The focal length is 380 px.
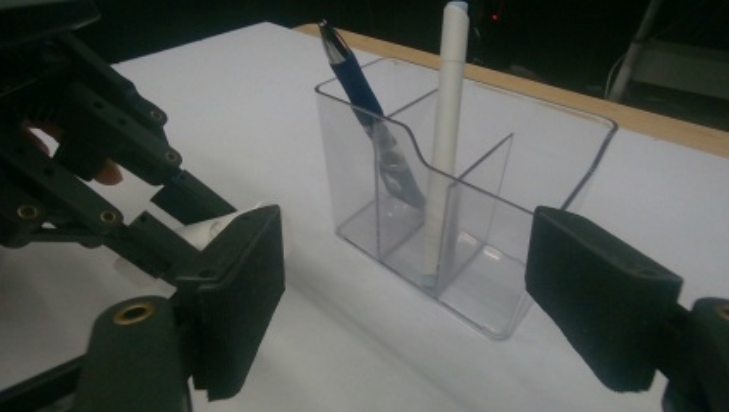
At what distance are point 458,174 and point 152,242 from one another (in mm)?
163

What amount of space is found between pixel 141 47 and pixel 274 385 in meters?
0.95

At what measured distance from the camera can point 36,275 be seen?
0.23 m

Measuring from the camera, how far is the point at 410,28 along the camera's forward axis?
1.50 metres

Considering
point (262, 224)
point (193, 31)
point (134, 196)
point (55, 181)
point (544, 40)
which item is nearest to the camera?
point (262, 224)

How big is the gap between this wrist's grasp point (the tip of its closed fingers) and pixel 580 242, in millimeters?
50

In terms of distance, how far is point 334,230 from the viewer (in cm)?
25.4

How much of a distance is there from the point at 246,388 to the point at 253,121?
271 mm

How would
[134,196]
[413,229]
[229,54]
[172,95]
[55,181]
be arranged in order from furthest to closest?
[229,54] → [172,95] → [134,196] → [413,229] → [55,181]

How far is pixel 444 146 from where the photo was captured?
19.1 centimetres

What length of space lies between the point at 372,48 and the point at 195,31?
63.1 centimetres

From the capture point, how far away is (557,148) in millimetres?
177

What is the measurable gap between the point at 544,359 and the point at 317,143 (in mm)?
246

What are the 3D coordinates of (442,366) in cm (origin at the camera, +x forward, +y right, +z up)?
(18.2, 3.8, -7.9)

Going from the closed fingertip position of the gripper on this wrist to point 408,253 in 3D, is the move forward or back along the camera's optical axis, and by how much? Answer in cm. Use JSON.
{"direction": "forward", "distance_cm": 9.1}

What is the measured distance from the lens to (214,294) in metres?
0.06

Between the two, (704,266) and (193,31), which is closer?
(704,266)

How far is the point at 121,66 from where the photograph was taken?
503 mm

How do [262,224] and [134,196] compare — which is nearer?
[262,224]

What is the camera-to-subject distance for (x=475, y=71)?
50.9cm

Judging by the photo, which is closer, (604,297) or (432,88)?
(604,297)

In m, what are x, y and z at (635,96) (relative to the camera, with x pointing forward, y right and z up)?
(1.490, 1.089, 0.438)

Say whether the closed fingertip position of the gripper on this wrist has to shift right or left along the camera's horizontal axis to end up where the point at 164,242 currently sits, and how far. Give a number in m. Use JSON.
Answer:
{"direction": "left", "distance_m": 0.088}

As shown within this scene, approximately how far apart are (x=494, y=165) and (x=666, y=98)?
1696mm

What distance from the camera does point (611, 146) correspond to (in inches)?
12.79

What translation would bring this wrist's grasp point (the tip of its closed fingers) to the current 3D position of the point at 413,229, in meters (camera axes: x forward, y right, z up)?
(0.076, 0.016, -0.005)

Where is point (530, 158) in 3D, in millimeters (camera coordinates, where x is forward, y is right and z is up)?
(189, 84, 24)
